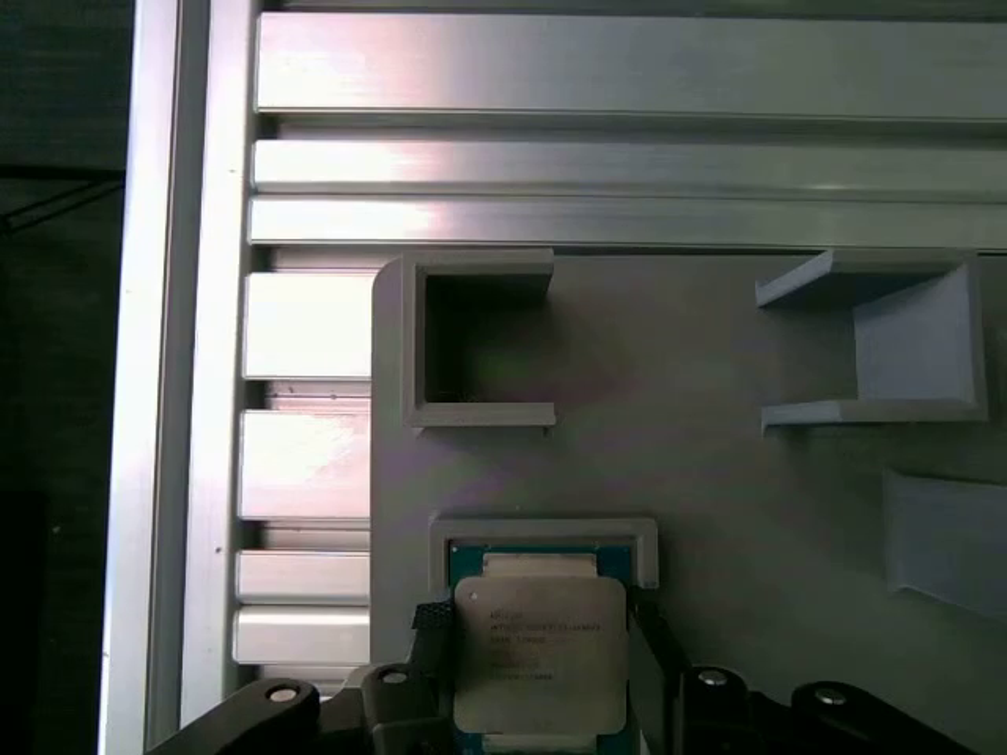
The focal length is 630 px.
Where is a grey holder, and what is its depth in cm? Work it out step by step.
Pixel: (918, 321)
Edges: (868, 251), (874, 422)
Size in pixels = sqrt((874 - 868)^2 + (422 - 251)^2) = 171 px
True size: about 3.8 cm
Distance = focal length * true size / size in pixels = 630 * 3.8 / 171 = 14.0 cm
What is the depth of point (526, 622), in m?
0.152
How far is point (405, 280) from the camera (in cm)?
13.8
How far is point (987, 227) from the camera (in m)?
0.183
